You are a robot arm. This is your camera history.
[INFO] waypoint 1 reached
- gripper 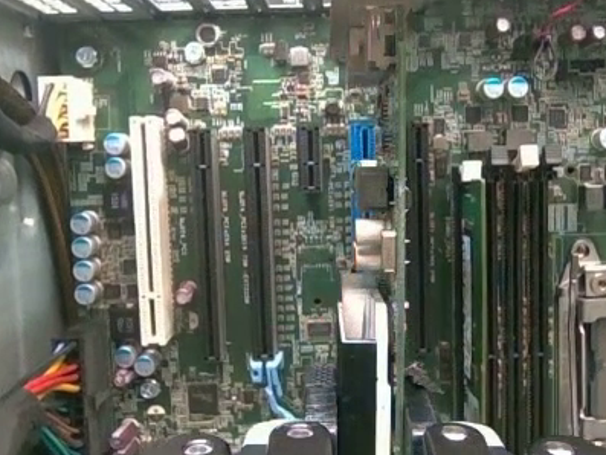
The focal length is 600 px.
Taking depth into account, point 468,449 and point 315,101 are 15.8 cm apart.
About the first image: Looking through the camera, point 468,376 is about 22.8 cm away.
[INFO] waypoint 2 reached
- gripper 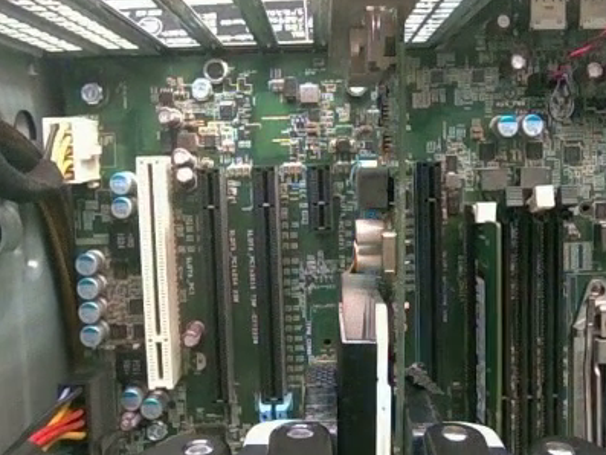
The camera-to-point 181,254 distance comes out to 23.5 cm.
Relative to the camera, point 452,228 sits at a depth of 23.1 cm.
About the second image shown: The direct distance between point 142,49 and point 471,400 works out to 18.2 cm.
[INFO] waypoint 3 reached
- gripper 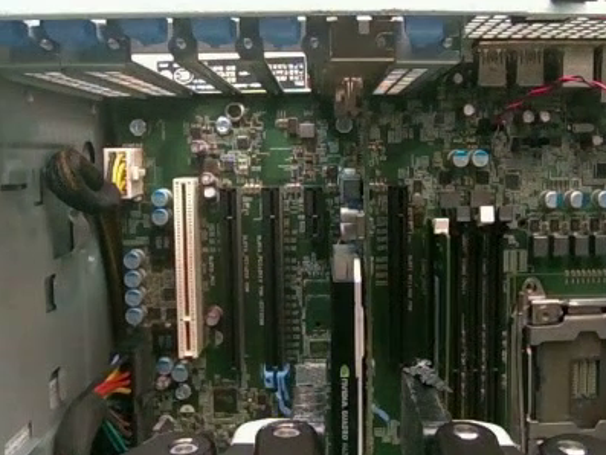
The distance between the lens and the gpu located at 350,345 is 22.6 cm.
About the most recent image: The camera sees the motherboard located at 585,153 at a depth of 28.9 cm.
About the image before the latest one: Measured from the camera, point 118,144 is 23.1 cm away.
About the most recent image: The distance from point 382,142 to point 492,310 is 10.0 cm.
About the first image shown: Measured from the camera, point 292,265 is 24.1 cm away.
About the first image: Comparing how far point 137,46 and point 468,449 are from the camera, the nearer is point 468,449.
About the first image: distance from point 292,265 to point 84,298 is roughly 8.0 cm
